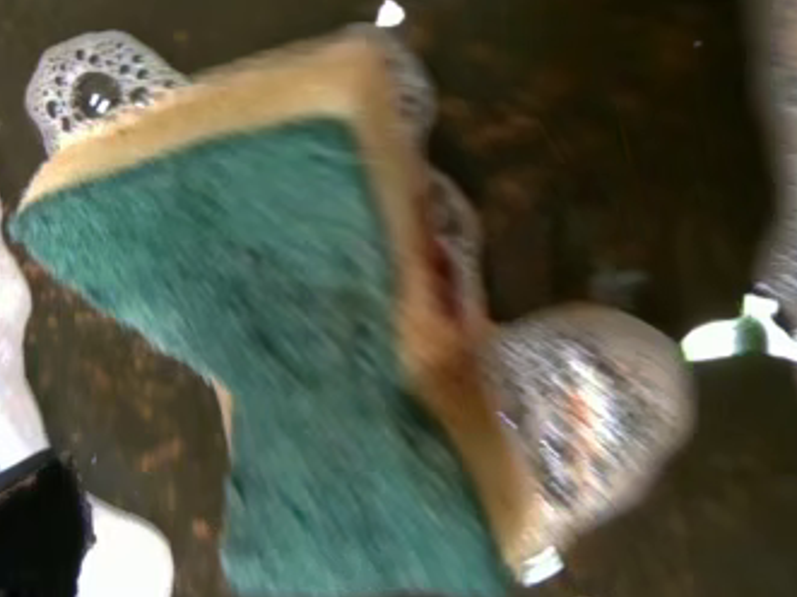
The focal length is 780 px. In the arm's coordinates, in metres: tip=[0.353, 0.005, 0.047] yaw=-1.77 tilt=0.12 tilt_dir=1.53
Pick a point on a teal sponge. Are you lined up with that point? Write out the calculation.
Teal sponge: at (217, 239)
Spot straight below the gripper: (485, 305)
Gap right in the image ~ -0.038 m
Gap up in the image ~ 0.020 m
Image right, in the arm's axes = (cos(yaw), sin(yaw)) = (cos(-1.77), sin(-1.77)) = (-0.198, -0.980)
Image up, in the arm's axes = (-sin(yaw), cos(yaw)) = (0.980, -0.198)
Move = gap right * image right + gap up * image up = -0.038 * (-0.198, -0.980) + 0.020 * (0.980, -0.198) = (0.027, 0.033) m
Goal = tip + move = (0.353, 0.005) + (0.027, 0.033) = (0.380, 0.038) m
Length of the move = sqrt(0.027**2 + 0.033**2) = 0.043 m
Lined up (within 0.02 m)? 0.043 >= 0.02, so no
